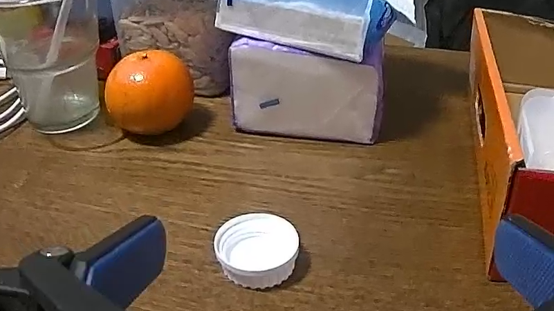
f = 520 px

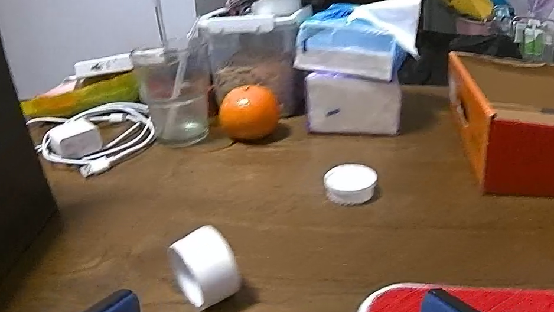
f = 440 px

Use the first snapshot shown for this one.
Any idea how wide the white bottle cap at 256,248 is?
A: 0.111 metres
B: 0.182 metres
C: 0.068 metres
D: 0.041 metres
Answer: D
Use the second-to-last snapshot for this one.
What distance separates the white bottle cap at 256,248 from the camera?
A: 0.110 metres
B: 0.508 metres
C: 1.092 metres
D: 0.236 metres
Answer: D
